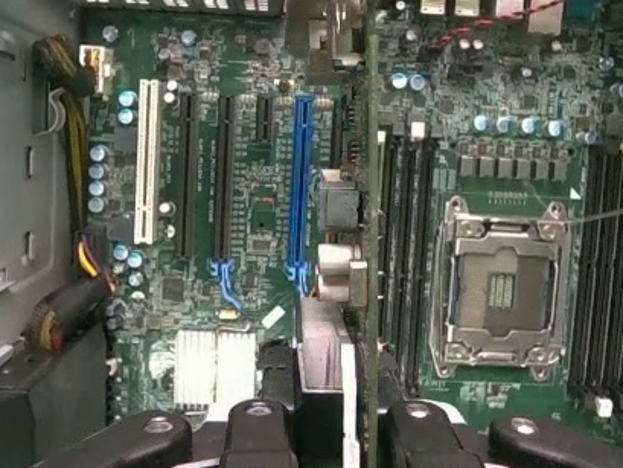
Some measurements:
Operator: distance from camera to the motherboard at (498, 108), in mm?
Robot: 328
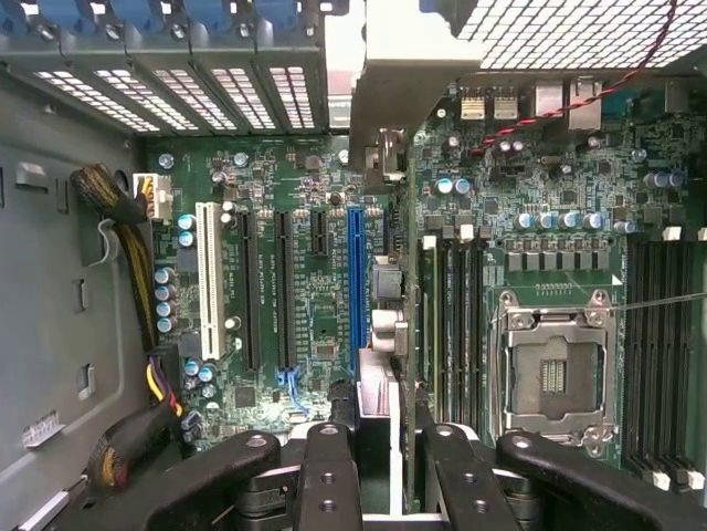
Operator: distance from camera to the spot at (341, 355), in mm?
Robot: 252
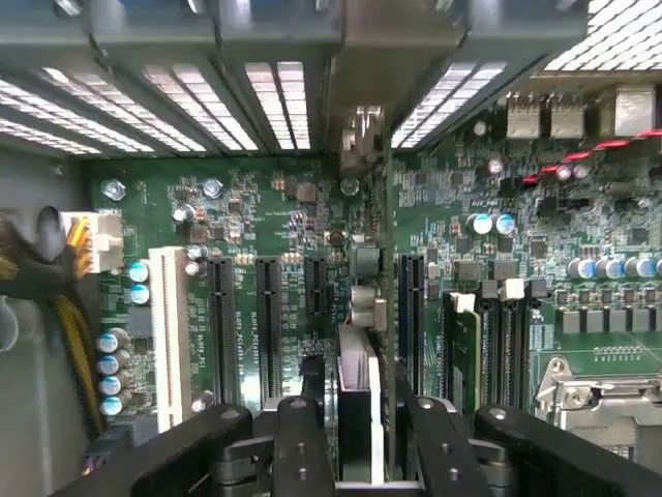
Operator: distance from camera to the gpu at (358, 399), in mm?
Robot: 115
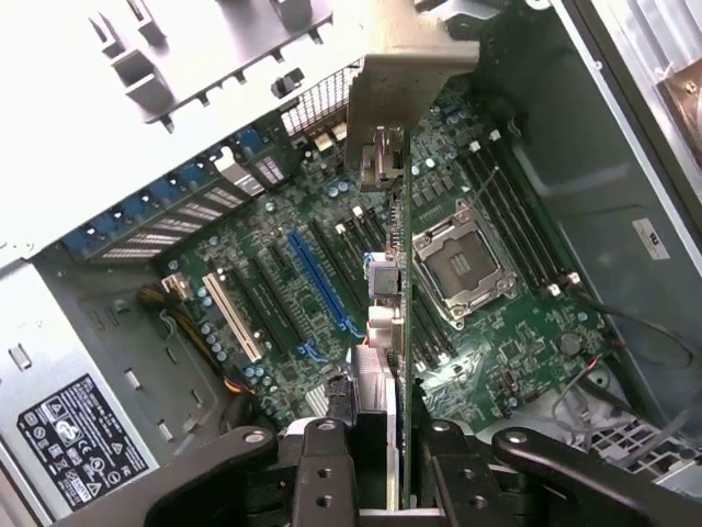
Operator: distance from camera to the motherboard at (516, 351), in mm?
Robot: 392
